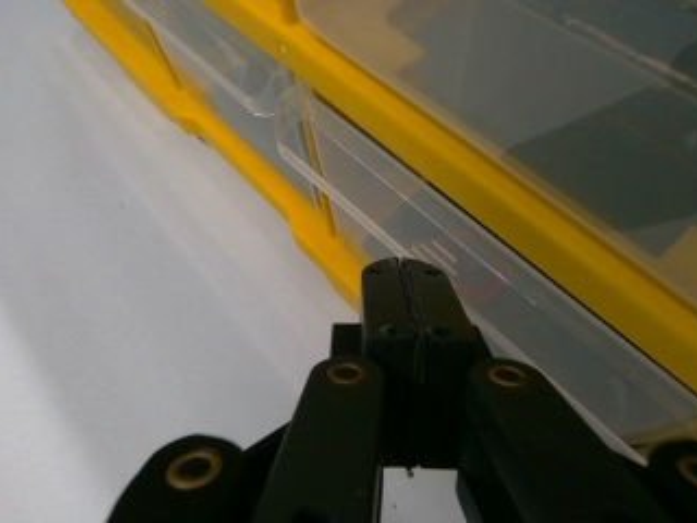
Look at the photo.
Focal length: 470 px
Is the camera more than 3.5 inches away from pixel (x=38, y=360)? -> yes
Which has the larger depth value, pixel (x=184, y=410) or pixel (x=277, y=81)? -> pixel (x=184, y=410)
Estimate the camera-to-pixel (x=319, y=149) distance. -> 5.5 inches
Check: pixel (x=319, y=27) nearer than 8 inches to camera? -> yes
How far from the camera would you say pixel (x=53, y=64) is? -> 11.5 inches
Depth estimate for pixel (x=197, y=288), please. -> 8.4 inches
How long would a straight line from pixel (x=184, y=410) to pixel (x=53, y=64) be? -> 9.5 inches
